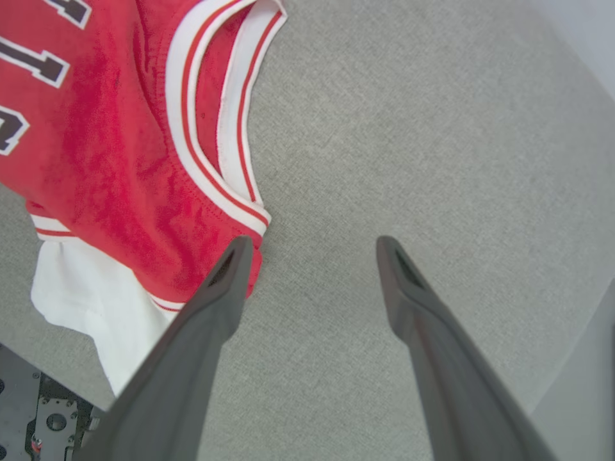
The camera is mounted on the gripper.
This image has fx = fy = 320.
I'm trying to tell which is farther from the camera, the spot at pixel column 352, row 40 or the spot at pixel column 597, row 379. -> the spot at pixel column 597, row 379
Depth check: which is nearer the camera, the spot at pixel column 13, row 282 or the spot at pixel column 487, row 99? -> the spot at pixel column 13, row 282
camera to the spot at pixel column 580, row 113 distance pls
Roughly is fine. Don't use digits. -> twenty-nine centimetres
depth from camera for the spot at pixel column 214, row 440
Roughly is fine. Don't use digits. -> twenty-three centimetres
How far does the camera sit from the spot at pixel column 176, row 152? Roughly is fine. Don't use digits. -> nineteen centimetres
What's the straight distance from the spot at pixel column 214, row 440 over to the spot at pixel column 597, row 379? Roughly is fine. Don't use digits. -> ninety-six centimetres
